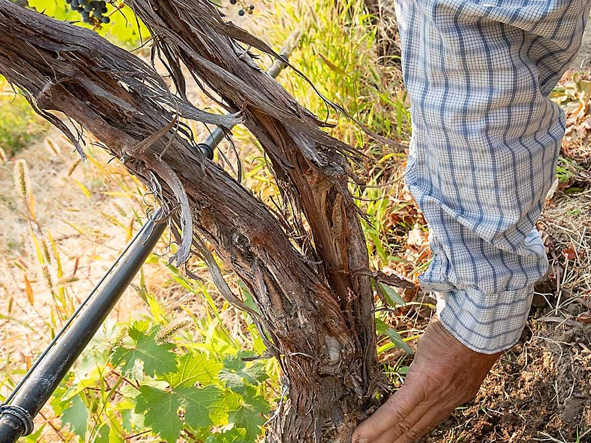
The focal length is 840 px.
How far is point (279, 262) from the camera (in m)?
0.878
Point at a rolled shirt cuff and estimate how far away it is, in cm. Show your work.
Pixel: (484, 317)
Edges: (437, 314), (526, 319)
Size in pixels = √((526 − 437)² + (319 − 314)²) = 89 px
Actual size ≈ 9.0 cm
Distance = focal length × actual size / size in pixels = 840 × 9.0 / 89 = 84.9 cm
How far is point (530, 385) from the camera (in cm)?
113.8
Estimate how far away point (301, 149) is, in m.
0.842
